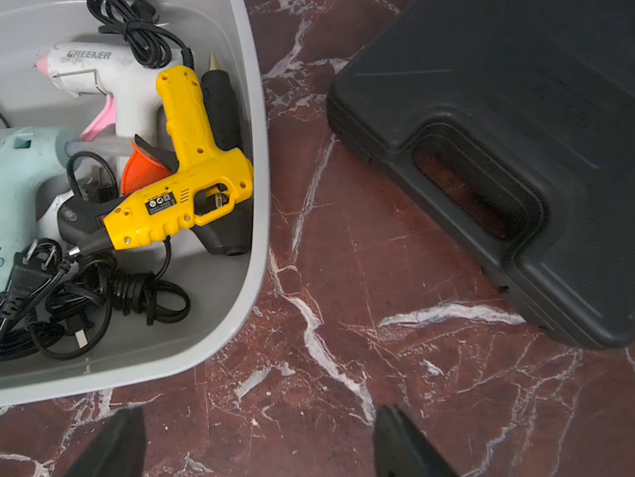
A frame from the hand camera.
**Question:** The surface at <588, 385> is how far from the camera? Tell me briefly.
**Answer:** The surface at <588, 385> lies at roughly 30.3 centimeters from the camera.

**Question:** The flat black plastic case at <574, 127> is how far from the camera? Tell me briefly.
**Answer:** The flat black plastic case at <574, 127> lies at roughly 26.3 centimeters from the camera.

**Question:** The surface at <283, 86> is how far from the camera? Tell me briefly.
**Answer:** The surface at <283, 86> lies at roughly 34.4 centimeters from the camera.

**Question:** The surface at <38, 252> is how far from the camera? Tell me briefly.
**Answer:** The surface at <38, 252> lies at roughly 25.1 centimeters from the camera.

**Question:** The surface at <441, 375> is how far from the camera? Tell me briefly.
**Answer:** The surface at <441, 375> lies at roughly 30.3 centimeters from the camera.

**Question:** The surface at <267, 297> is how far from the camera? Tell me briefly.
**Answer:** The surface at <267, 297> lies at roughly 31.3 centimeters from the camera.

